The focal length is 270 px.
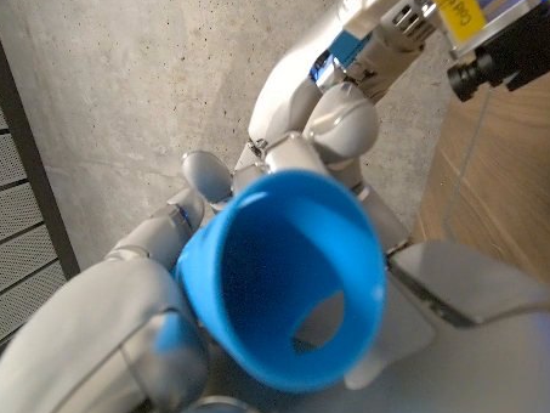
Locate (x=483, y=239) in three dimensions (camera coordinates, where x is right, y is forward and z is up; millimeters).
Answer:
(283, 385, -43)

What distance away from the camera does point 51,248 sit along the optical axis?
1.250 metres

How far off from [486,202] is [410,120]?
1.183ft

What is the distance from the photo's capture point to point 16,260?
1110 millimetres

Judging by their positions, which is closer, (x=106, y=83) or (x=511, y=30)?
(x=511, y=30)

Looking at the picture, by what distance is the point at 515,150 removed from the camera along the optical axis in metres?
0.349

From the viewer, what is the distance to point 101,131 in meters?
1.011

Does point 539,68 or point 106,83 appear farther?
point 106,83

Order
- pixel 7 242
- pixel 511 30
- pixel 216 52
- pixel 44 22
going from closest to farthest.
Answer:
pixel 511 30 → pixel 216 52 → pixel 44 22 → pixel 7 242

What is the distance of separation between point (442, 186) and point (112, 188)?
115.9cm

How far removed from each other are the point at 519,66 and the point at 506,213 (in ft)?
0.923

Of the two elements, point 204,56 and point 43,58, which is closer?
point 204,56

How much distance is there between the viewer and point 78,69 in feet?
3.086

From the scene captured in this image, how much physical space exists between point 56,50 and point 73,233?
2.526 ft

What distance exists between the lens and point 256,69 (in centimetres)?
76.5

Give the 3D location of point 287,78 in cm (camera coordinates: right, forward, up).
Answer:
(0.7, 17.6, 7.5)

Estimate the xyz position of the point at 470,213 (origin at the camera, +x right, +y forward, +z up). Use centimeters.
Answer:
(30.2, 43.9, -1.0)

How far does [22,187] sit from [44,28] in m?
0.604

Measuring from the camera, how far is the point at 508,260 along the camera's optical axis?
32.2 cm

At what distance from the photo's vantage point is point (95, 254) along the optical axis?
1307mm

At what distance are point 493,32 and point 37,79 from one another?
1406mm

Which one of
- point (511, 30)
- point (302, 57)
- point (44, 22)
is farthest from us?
point (44, 22)

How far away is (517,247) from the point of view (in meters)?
0.308
